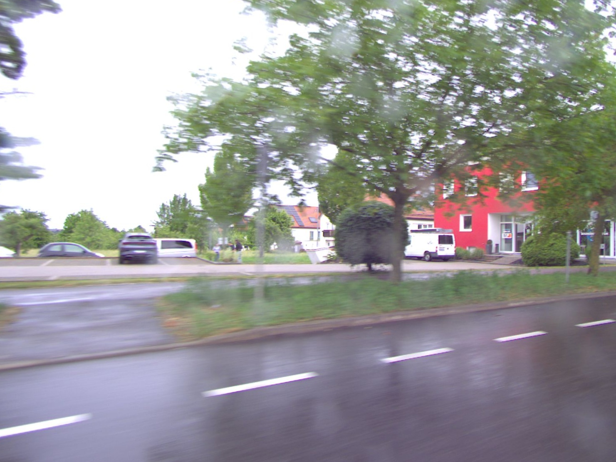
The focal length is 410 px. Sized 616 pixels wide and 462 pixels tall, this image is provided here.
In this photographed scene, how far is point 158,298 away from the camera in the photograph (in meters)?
7.92

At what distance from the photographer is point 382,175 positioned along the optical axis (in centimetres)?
783

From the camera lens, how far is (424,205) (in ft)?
32.0

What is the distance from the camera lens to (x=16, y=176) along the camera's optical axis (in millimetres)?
6379

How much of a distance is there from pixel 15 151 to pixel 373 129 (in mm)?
5633

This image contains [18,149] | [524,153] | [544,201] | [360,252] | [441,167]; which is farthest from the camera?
[360,252]

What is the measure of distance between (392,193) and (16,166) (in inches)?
266

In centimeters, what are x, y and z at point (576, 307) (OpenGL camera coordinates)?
(522, -144, -774)

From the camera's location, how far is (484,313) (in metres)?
8.42

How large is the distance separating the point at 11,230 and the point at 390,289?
31775mm

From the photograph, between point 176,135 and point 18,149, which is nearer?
point 18,149

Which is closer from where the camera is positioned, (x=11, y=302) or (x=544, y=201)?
(x=11, y=302)

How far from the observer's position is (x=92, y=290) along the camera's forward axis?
905 centimetres

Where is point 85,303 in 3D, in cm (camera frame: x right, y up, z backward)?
(-395, -124, -749)

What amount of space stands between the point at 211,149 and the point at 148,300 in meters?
3.04

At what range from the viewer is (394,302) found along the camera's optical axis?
705 centimetres

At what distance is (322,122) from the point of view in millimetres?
5841

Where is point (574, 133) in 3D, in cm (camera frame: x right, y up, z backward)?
(542, 191, -810)

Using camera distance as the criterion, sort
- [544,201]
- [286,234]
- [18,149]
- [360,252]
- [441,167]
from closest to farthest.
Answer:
[18,149] → [441,167] → [544,201] → [360,252] → [286,234]

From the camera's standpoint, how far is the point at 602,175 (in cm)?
1043

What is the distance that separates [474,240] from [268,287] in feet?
93.2

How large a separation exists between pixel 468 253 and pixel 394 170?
79.9 ft

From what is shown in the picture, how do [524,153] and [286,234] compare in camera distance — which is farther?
[286,234]
